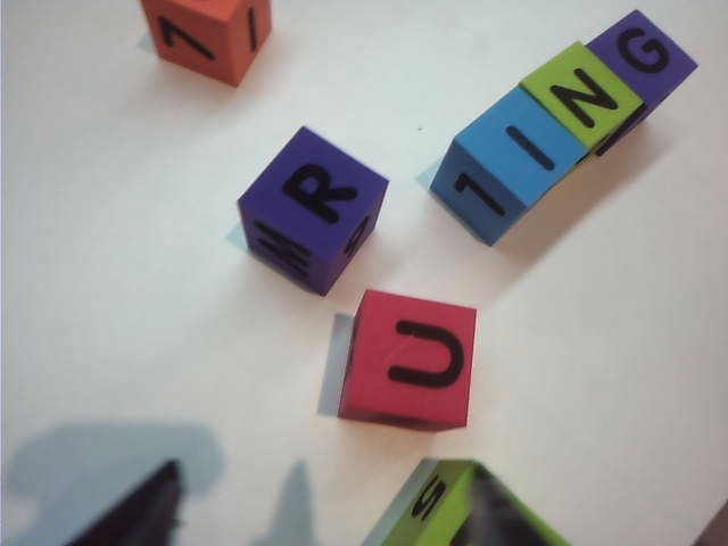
Give me the range from the camera to the spot at pixel column 393, row 34. Around 0.339 m.
Could you estimate how far the orange block located at column 208, row 33 is from the camera? Around 0.274 m.
Is the spot at pixel column 404, row 443 or is the spot at pixel column 389, row 195 the farther one from the camera? The spot at pixel column 389, row 195.
How long would a straight line from the spot at pixel column 404, row 443 to the orange block located at column 208, row 33 be? Around 0.234 m.
Distance of the spot at pixel column 617, row 98 from the lens? Around 0.279 m.
nearer the camera? the spot at pixel column 696, row 92 or the spot at pixel column 499, row 196 The spot at pixel column 499, row 196.
